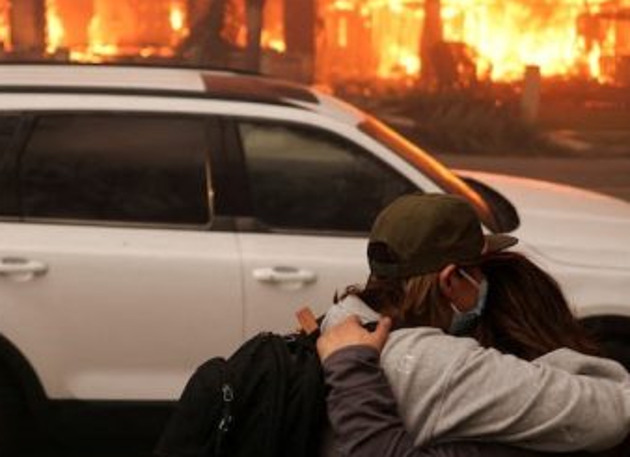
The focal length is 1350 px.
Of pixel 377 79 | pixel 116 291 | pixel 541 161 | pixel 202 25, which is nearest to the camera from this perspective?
pixel 116 291

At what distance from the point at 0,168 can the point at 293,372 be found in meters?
3.38

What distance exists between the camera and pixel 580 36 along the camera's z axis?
3901cm

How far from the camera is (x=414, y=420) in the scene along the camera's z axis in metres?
2.10

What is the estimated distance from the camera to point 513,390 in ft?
6.77

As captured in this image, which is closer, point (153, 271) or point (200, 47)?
point (153, 271)

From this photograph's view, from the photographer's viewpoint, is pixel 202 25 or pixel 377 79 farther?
pixel 377 79

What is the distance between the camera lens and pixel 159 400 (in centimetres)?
515

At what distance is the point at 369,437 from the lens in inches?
79.9

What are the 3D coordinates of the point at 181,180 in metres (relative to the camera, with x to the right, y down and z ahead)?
(-0.52, -0.19, 5.29)

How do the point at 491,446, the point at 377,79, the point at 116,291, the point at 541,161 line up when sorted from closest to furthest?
the point at 491,446 < the point at 116,291 < the point at 541,161 < the point at 377,79

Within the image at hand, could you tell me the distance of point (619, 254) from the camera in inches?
214

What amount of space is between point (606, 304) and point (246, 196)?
4.80ft

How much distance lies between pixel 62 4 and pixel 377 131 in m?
42.7

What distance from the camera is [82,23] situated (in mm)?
47679

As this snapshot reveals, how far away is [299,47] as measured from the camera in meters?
38.4

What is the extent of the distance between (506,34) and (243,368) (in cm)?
4213

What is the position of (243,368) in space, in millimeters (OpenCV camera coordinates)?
(-110, 215, 2087)

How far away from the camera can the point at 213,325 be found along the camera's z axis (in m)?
5.12

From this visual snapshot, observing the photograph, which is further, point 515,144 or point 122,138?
point 515,144

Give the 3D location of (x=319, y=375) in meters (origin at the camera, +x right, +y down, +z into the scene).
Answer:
(0.01, 0.23, 2.10)

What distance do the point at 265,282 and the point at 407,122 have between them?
18.3 metres

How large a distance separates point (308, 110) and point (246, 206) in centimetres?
49
